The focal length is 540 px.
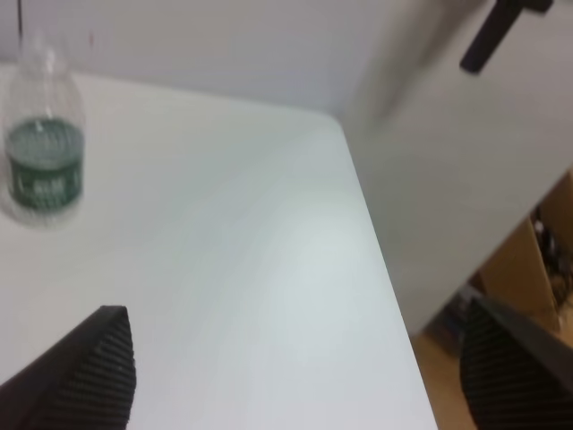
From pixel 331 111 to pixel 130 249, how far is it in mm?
366

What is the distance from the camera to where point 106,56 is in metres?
0.63

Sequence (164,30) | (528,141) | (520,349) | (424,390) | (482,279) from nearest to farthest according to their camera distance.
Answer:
(520,349) < (424,390) < (164,30) < (528,141) < (482,279)

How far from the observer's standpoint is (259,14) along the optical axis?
0.62 meters

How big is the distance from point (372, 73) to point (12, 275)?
515mm

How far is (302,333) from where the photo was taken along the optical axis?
0.46 m

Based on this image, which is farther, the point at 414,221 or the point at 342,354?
the point at 414,221

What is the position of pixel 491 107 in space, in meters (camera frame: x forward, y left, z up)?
(0.815, -0.302, 0.161)

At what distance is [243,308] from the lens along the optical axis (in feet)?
1.50

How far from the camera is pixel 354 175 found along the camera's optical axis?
64.1 centimetres

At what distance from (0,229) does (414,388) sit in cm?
36.4

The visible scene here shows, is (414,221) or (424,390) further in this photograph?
(414,221)

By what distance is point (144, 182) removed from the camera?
21.33 inches

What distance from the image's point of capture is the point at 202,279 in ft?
1.54

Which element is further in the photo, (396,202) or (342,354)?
(396,202)

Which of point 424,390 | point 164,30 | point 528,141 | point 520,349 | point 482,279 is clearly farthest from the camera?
point 482,279

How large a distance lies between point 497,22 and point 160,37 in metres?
0.38

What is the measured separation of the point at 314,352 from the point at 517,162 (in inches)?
24.61

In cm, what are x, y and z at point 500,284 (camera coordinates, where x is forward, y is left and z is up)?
(136.8, -52.6, -17.1)

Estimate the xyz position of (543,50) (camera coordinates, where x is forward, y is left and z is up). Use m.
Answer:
(0.745, -0.345, 0.223)

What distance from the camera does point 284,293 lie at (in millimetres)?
481

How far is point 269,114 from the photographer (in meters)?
0.69

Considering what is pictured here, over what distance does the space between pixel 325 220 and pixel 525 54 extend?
0.40 m
